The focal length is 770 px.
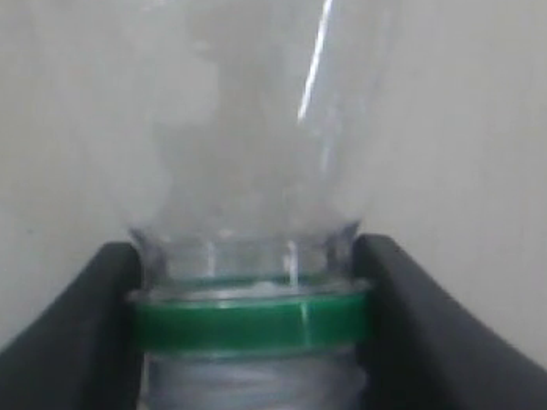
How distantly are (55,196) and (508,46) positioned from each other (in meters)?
0.088

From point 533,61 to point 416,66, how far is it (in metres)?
0.021

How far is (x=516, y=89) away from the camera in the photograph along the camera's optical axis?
0.142 metres

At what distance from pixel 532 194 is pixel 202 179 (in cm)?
5.9

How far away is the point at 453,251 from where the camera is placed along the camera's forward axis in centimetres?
13.8

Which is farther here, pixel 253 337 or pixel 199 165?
pixel 199 165

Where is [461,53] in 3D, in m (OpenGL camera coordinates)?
(0.035, 0.028, -0.143)

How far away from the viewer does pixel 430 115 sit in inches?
5.56

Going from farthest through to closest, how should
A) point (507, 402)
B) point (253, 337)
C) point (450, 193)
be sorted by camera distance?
point (450, 193)
point (253, 337)
point (507, 402)

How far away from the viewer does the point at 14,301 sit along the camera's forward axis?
0.136 metres

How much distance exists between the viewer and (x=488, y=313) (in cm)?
13.7

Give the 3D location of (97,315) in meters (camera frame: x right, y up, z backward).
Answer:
(-0.023, -0.014, -0.102)

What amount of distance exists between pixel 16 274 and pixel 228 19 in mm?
61

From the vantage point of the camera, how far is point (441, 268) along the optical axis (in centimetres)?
13.7

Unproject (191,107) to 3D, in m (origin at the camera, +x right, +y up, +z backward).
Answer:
(-0.015, 0.018, -0.143)

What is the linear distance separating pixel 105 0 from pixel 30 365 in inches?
3.15

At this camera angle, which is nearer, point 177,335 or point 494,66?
point 177,335

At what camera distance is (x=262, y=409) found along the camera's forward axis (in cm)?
10.9

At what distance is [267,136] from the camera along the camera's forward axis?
0.467ft

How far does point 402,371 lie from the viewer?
3.92 inches

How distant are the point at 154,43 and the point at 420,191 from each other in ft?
0.186

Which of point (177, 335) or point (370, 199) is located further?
point (370, 199)

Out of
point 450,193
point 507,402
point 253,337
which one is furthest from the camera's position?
point 450,193
